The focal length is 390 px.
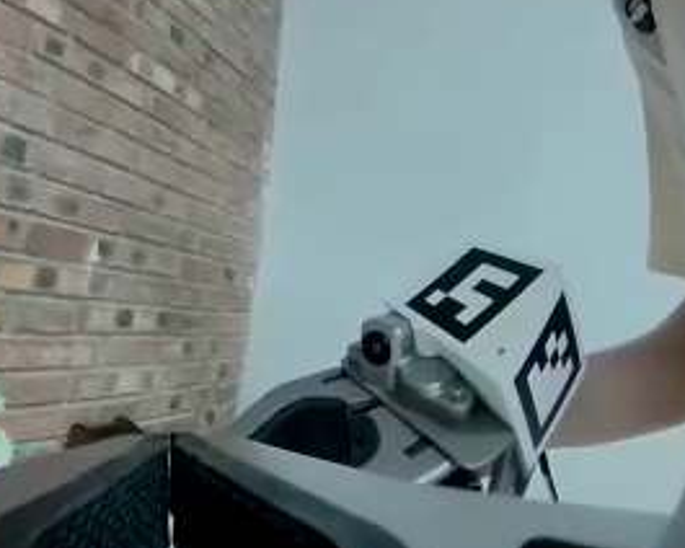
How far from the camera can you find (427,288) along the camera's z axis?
0.221 metres

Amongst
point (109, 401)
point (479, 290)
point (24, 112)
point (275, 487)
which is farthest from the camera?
point (109, 401)

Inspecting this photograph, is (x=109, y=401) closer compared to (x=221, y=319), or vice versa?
(x=109, y=401)

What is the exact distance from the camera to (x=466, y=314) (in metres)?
0.193

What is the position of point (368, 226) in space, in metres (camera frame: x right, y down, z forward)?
(0.063, -0.112, 0.975)

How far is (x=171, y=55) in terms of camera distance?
2.174 ft

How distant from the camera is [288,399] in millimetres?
218

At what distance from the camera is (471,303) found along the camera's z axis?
7.71 inches

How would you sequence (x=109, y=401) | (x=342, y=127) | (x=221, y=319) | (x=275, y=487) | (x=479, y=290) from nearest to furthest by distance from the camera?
(x=275, y=487) → (x=479, y=290) → (x=109, y=401) → (x=221, y=319) → (x=342, y=127)

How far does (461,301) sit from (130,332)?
608 mm

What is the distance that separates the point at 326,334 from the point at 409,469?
81.4 cm

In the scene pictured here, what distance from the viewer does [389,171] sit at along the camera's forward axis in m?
0.973

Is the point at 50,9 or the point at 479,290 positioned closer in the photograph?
the point at 479,290

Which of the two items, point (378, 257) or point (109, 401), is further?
point (378, 257)

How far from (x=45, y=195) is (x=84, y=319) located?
213 mm

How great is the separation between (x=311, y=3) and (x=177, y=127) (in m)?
0.701

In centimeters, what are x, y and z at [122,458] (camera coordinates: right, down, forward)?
(-4.9, 4.6, 8.0)

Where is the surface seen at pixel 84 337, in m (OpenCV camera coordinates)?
(-0.398, 0.111, 0.527)

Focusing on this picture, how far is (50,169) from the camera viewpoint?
1.442ft

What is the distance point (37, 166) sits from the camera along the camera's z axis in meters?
0.419

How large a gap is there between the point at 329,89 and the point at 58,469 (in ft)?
3.653

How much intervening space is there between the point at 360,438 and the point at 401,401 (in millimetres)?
26

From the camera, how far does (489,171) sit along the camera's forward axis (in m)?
0.906
